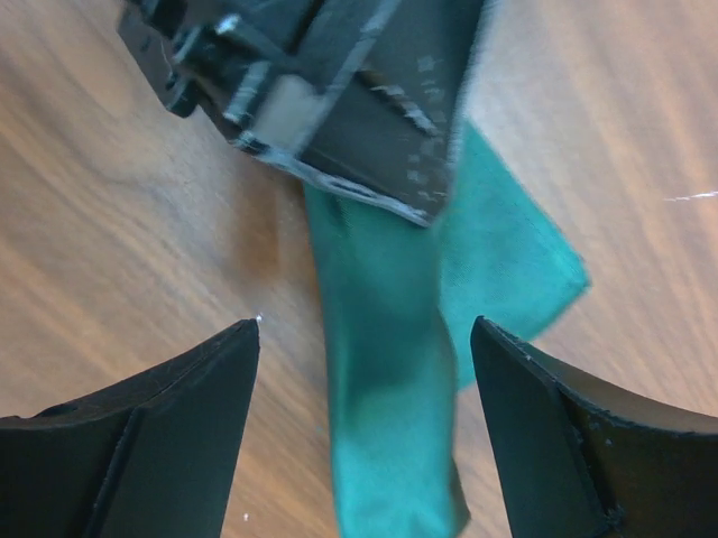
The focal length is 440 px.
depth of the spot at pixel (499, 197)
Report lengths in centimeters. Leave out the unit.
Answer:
17
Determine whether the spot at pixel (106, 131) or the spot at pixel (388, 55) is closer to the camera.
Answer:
spot at pixel (388, 55)
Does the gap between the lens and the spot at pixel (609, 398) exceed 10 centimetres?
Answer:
no
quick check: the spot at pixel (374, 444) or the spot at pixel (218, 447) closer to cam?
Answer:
spot at pixel (218, 447)
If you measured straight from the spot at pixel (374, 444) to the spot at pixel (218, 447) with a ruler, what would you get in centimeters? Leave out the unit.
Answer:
8
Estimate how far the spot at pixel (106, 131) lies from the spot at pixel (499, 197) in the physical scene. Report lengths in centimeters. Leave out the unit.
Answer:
14
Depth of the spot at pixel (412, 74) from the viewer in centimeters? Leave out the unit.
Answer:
10
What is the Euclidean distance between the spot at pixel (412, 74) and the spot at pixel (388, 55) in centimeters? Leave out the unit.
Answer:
1
